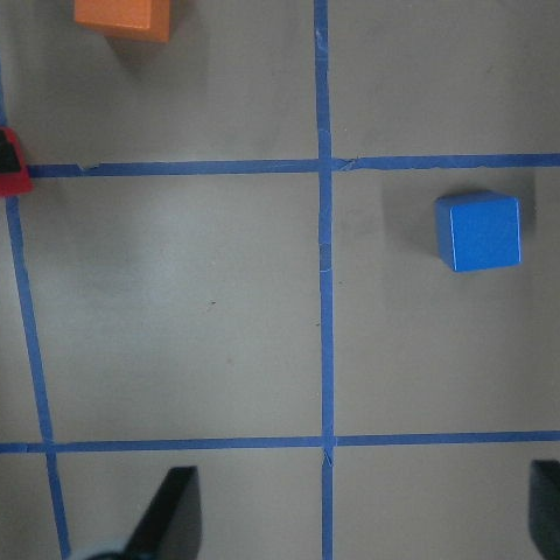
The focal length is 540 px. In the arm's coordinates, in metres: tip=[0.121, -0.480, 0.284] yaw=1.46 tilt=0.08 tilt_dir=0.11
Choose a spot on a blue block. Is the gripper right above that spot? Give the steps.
Blue block: pixel (477, 222)
Spot straight below the gripper: (331, 288)
Offset right in the picture ≈ 0.102 m
Offset up in the picture ≈ 0.056 m
Picture right, in the arm's axes = (cos(yaw), sin(yaw)) = (cos(1.46), sin(1.46)) = (0.111, 0.994)
Picture up, in the arm's axes = (-sin(yaw), cos(yaw)) = (-0.994, 0.111)
Move = offset right * picture right + offset up * picture up = 0.102 * (0.111, 0.994) + 0.056 * (-0.994, 0.111) = (-0.044, 0.108) m
Goal = tip + move = (0.121, -0.480) + (-0.044, 0.108) = (0.077, -0.372) m
Distance to move = sqrt((-0.044)^2 + 0.108^2) = 0.117 m
Lined up (within 0.02 m)? 0.117 >= 0.02, so no
